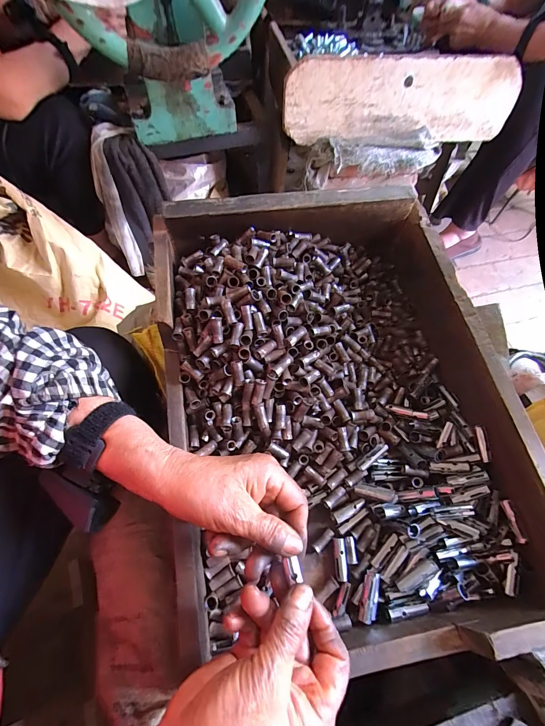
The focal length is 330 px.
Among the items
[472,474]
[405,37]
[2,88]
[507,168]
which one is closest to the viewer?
[472,474]

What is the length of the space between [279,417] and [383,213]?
0.931ft

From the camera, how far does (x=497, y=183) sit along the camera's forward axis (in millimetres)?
888

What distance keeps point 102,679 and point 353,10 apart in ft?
4.741

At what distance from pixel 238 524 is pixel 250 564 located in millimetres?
42

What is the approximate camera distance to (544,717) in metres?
0.251

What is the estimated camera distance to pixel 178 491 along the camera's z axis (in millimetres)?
238

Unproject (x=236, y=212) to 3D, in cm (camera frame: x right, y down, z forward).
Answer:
(-4.1, -17.0, 37.5)

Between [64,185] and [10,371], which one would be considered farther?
[64,185]

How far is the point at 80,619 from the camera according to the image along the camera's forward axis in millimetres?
564

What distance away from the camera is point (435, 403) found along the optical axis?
37.9 cm

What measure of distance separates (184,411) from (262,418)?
81mm

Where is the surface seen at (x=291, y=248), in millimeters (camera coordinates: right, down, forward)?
(22, -135, 390)

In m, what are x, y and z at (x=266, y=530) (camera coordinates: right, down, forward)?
(-0.005, 0.122, 0.241)

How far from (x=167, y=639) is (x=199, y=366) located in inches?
9.54

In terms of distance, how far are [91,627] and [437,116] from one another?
1205mm

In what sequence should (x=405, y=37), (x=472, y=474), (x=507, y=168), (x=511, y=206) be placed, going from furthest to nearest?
1. (x=511, y=206)
2. (x=405, y=37)
3. (x=507, y=168)
4. (x=472, y=474)

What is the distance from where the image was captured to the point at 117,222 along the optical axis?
0.779 m

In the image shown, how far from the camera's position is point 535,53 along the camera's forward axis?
76.6 centimetres

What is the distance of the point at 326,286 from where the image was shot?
0.393 m

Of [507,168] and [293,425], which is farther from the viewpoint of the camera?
[507,168]

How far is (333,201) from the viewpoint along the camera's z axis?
0.385m

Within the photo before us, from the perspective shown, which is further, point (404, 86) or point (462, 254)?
point (462, 254)
